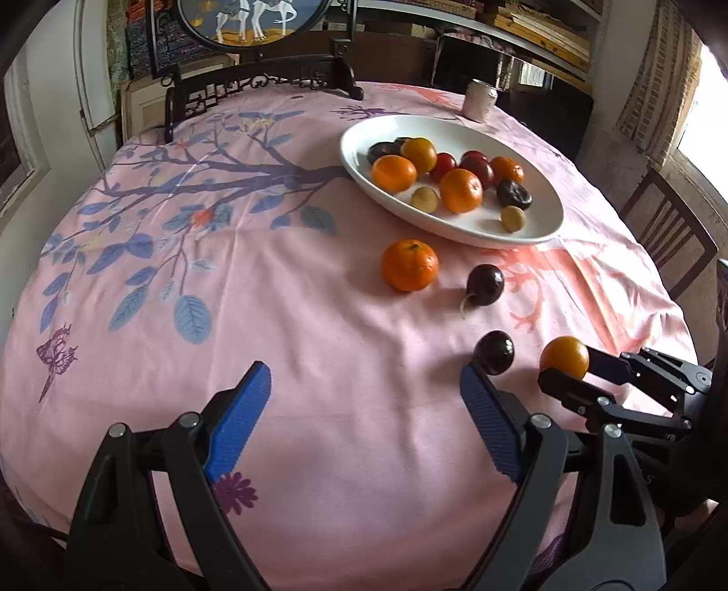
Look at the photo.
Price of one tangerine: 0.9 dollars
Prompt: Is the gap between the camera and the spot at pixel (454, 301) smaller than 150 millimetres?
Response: No.

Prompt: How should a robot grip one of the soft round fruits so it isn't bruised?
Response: gently, with light pressure

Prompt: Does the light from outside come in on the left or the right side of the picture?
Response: right

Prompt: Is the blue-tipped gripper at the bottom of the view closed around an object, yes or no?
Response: no

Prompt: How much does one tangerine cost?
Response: 0.9 dollars

